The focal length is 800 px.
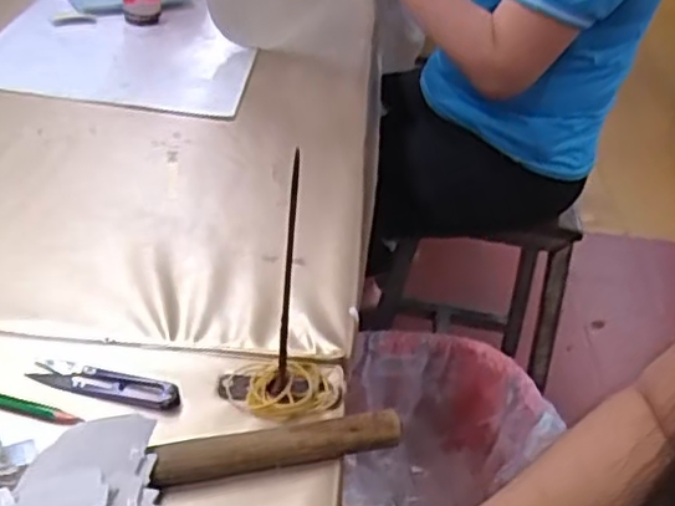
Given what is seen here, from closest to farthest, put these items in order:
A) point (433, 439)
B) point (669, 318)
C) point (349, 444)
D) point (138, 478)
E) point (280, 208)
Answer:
point (138, 478) → point (349, 444) → point (280, 208) → point (433, 439) → point (669, 318)

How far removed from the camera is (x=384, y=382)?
1.121 metres

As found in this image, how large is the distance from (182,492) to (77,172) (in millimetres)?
369

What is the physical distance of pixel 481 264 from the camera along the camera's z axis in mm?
1500

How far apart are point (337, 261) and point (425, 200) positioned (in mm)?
510

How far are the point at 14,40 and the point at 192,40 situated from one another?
209 millimetres

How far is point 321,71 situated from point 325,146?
0.580 ft

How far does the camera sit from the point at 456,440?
1148 millimetres

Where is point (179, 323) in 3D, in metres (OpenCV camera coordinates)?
(-0.114, 0.051, 0.576)

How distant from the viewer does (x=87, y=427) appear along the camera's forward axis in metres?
0.463

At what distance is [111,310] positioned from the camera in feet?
1.902

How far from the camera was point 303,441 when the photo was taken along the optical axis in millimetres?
482

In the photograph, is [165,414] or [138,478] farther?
[165,414]

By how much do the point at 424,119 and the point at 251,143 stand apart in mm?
401

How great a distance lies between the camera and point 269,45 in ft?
3.296

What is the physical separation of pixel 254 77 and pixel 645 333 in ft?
4.540

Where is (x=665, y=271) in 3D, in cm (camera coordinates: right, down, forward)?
(82.1, 4.7, 201.3)

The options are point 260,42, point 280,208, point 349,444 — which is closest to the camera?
point 349,444

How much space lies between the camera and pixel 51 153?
73.9cm

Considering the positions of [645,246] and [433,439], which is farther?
[645,246]

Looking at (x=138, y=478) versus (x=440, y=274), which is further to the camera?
(x=440, y=274)

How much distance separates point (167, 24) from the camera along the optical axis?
1.009 meters

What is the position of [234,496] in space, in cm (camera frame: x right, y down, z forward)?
(-6.0, 14.2, 46.7)
